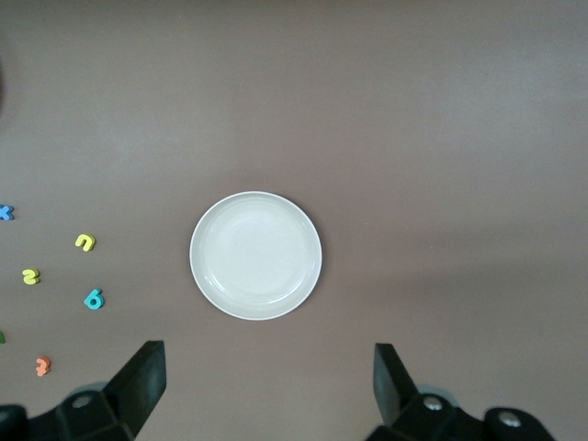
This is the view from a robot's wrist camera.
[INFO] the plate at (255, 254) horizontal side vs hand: Left.
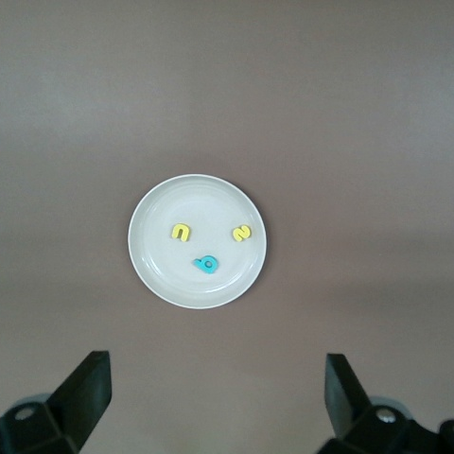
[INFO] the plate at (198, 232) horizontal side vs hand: Left.
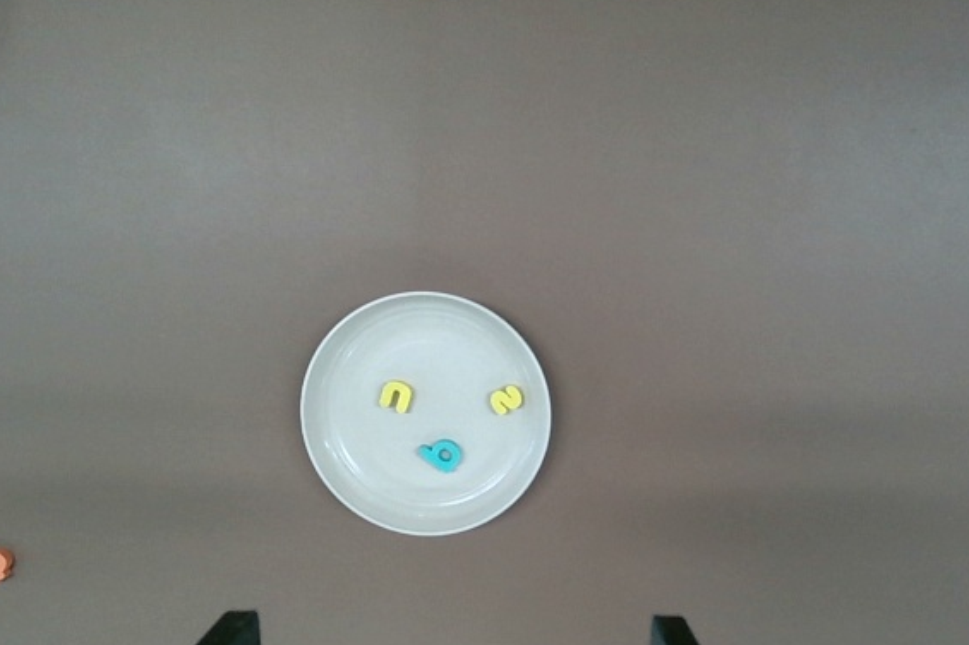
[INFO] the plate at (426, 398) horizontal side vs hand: Left.
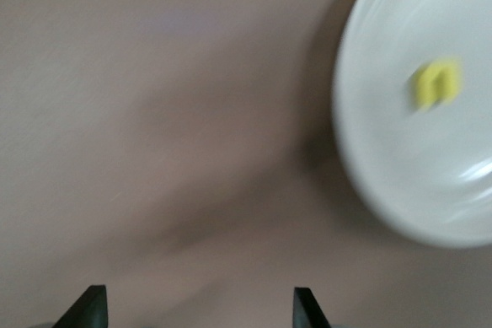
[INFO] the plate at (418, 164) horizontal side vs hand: Right.
